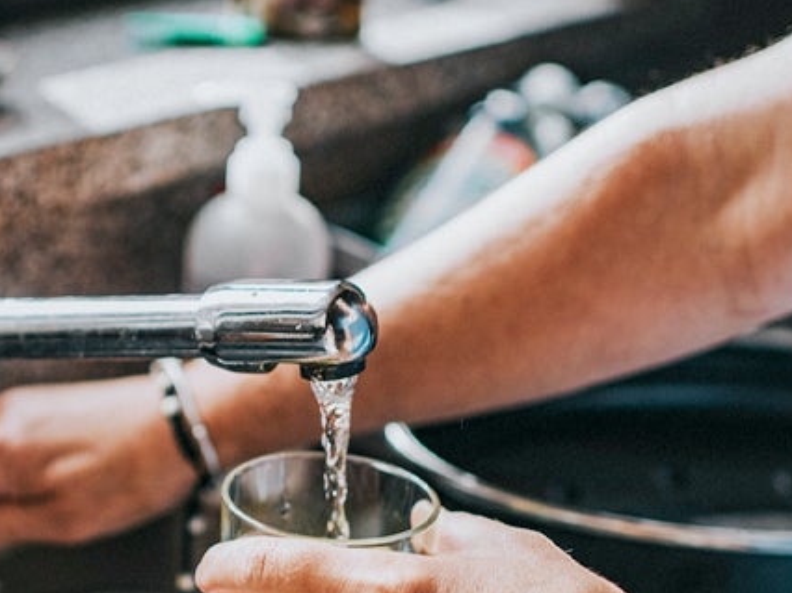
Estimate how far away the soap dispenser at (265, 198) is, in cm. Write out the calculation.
Edges: (256, 82), (256, 279)
True span ≈ 15.1 cm
Span in pixels = 279 - 82 = 197 px
Focal length ≈ 1660 px
Depth = focal length × true span / span in pixels = 1660 × 15.1 / 197 = 127.2 cm
